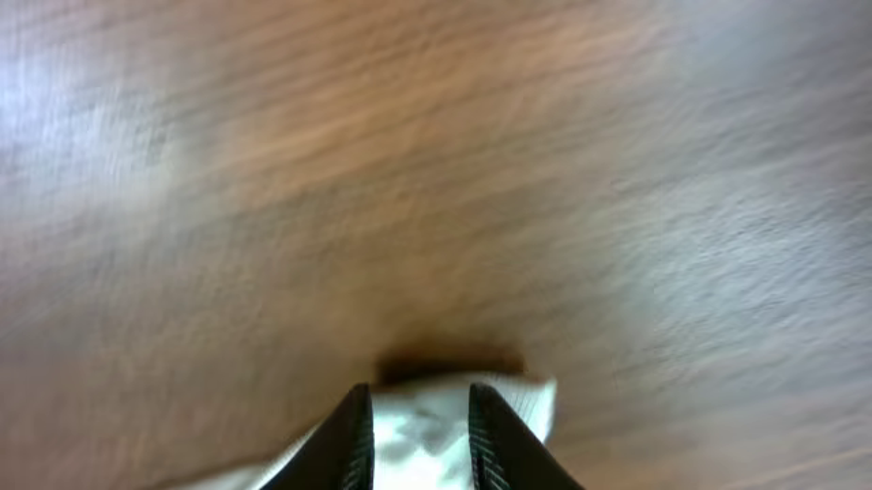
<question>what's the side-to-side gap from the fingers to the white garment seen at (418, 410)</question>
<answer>left: 0.1 in</answer>
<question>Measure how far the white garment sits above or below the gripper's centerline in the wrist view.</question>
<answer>down: 0.2 in</answer>
